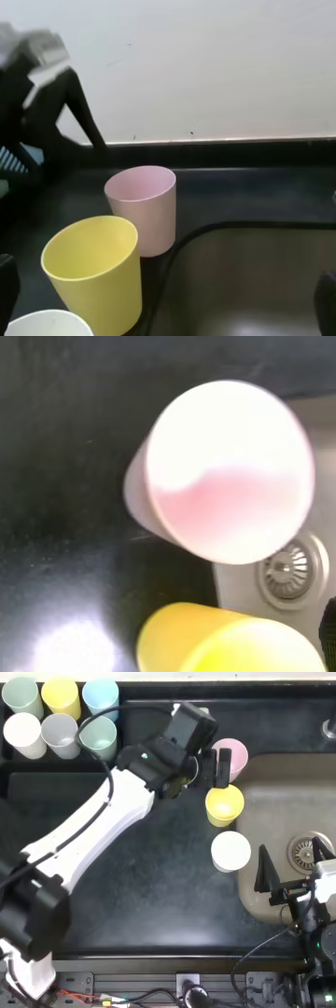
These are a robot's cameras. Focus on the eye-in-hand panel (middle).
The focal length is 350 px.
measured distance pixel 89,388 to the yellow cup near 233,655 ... 18.1 cm.
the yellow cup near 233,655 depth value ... 17.3 cm.
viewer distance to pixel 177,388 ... 25.6 cm.
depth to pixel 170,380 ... 25.4 cm.
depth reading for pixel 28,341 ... 21.5 cm.
